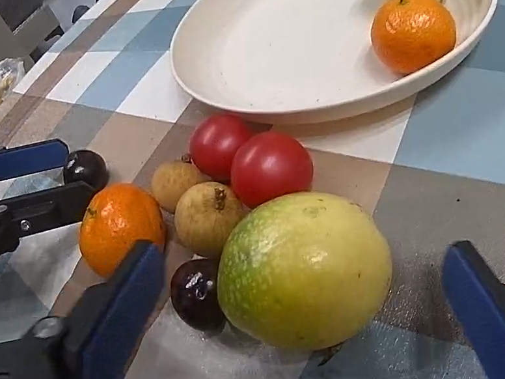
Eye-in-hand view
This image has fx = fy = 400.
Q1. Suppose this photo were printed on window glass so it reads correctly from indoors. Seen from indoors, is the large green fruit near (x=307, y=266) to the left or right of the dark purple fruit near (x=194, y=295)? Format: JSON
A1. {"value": "right"}

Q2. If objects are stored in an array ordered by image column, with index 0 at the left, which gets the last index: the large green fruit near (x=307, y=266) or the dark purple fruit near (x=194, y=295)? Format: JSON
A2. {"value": "the large green fruit"}

